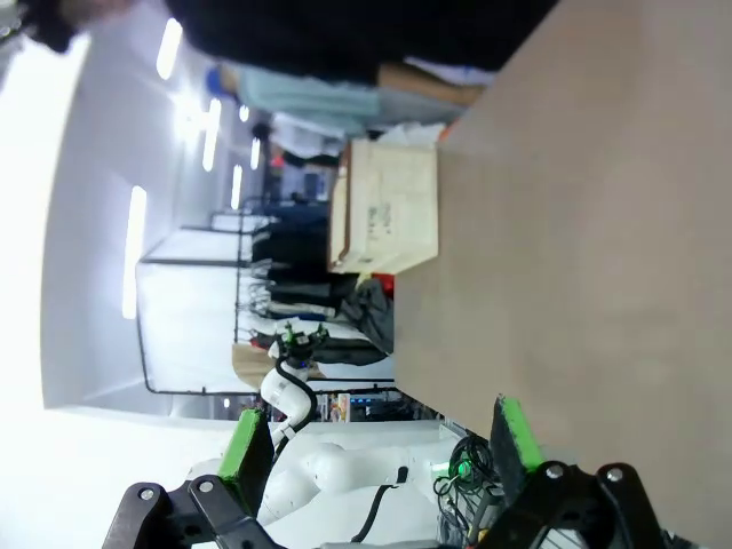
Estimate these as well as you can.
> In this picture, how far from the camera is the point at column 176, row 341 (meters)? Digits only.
2.28
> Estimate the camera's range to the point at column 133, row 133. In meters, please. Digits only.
2.89
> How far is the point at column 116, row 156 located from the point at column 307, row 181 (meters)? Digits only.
2.14
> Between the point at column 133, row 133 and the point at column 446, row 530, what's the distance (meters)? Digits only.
3.41
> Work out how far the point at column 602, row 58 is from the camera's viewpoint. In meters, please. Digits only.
0.37
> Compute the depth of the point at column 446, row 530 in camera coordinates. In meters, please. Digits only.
0.94
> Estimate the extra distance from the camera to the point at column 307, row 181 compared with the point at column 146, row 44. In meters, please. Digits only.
1.52
